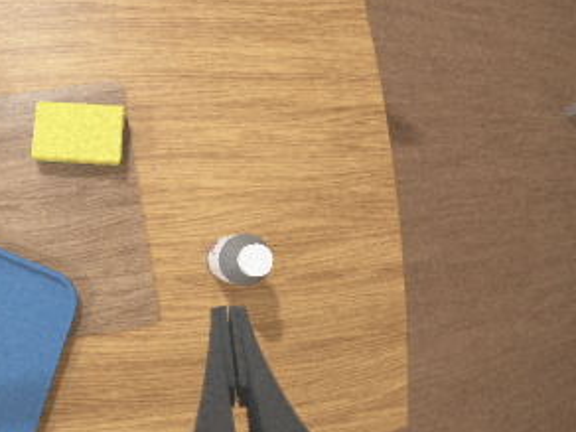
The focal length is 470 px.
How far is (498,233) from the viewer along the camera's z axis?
4.825 feet

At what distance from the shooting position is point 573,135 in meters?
1.675

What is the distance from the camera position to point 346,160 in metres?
0.610

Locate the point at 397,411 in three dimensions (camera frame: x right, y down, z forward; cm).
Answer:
(15.9, 26.9, 61.2)

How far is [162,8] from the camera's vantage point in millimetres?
542

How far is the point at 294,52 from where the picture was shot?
599mm

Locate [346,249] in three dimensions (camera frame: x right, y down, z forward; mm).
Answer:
(74, 43, 600)

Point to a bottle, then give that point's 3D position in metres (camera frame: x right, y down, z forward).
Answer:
(239, 259), at (-0.044, 0.040, 0.435)

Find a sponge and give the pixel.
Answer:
(77,133)

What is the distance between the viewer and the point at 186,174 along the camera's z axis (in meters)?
0.537

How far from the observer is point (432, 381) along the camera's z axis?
1.343m

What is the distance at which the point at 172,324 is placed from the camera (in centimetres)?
51.8
